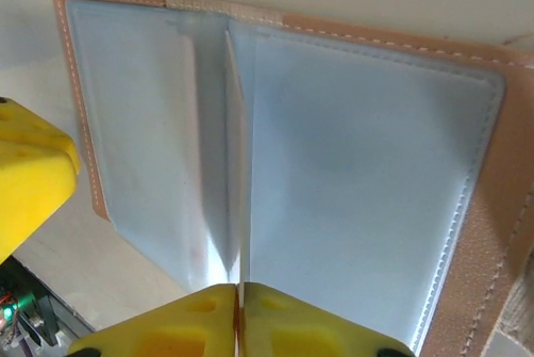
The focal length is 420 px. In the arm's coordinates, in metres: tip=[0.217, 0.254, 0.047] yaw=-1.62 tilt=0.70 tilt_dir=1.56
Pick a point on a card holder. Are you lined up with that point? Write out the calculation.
Card holder: at (352, 169)
Spot straight below the gripper: (317, 231)
Gap right in the image ≈ 0.008 m
Gap up in the image ≈ 0.022 m
Image right, in the arm's axes = (cos(yaw), sin(yaw)) = (cos(-1.62), sin(-1.62)) = (-0.049, -0.999)
Image up, in the arm's axes = (-sin(yaw), cos(yaw)) = (0.999, -0.049)
Move = gap right * image right + gap up * image up = 0.008 * (-0.049, -0.999) + 0.022 * (0.999, -0.049) = (0.022, -0.009) m
Goal = tip + move = (0.217, 0.254) + (0.022, -0.009) = (0.239, 0.245) m
Length of the move = sqrt(0.022^2 + (-0.009)^2) = 0.024 m
Lined up (within 0.02 m)? 0.024 >= 0.02, so no
